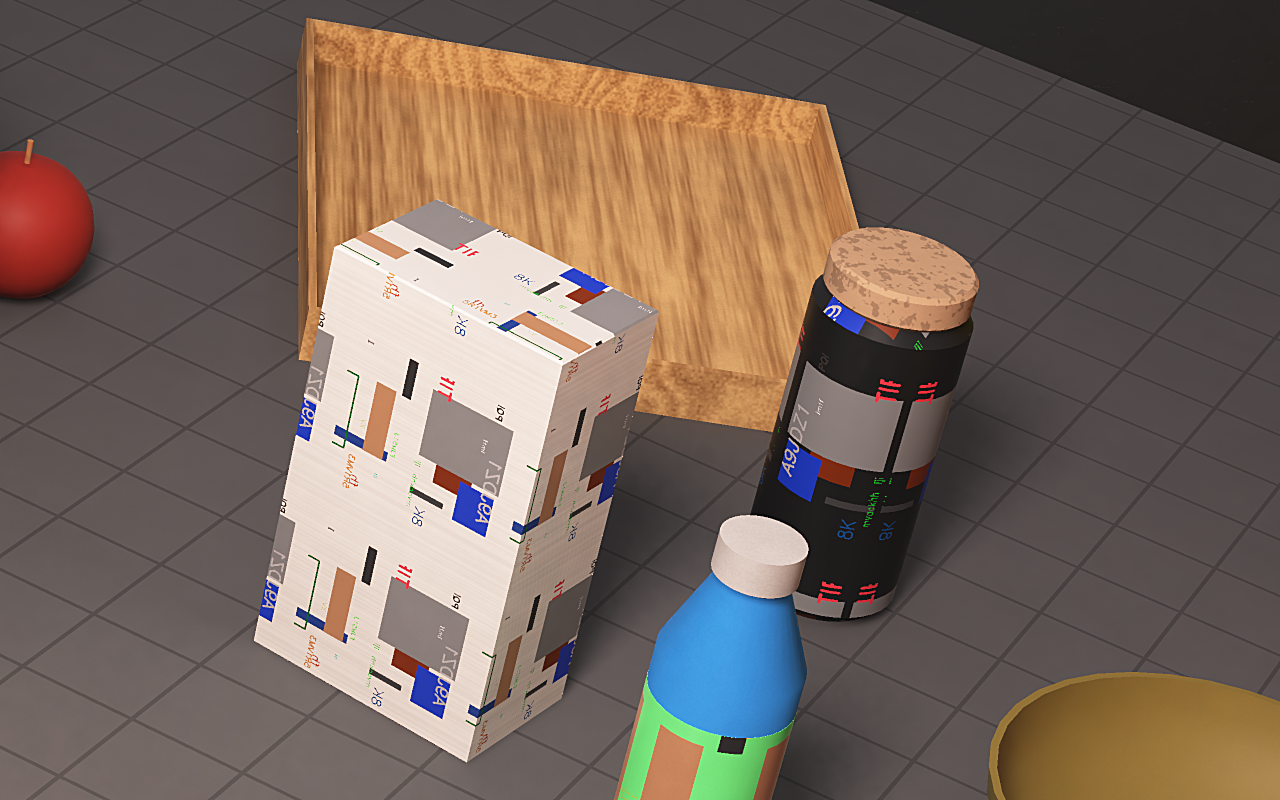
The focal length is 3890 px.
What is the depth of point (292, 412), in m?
1.59
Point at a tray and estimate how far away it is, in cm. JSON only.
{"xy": [585, 193], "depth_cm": 181.7}
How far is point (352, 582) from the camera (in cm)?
140.2
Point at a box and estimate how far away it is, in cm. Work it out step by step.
Pixel: (452, 475)
Endpoints: (386, 716), (508, 235)
Span in pixels = √((508 - 386)² + (716 - 235)²) = 496 px
True span ≈ 18.1 cm
Depth = focal length × true span / span in pixels = 3890 × 18.1 / 496 = 142.0 cm
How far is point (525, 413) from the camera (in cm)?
133.5
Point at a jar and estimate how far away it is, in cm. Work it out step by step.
Pixel: (866, 413)
Endpoints: (804, 616), (914, 233)
Span in pixels = √((914 - 804)² + (616 - 233)²) = 398 px
True span ≈ 15.7 cm
Depth = focal length × true span / span in pixels = 3890 × 15.7 / 398 = 153.4 cm
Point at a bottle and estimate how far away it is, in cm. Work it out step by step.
Pixel: (724, 675)
Endpoints: (654, 648), (802, 688)
Span in pixels = √((802 - 654)² + (688 - 648)²) = 153 px
True span ≈ 5.1 cm
Depth = focal length × true span / span in pixels = 3890 × 5.1 / 153 = 129.7 cm
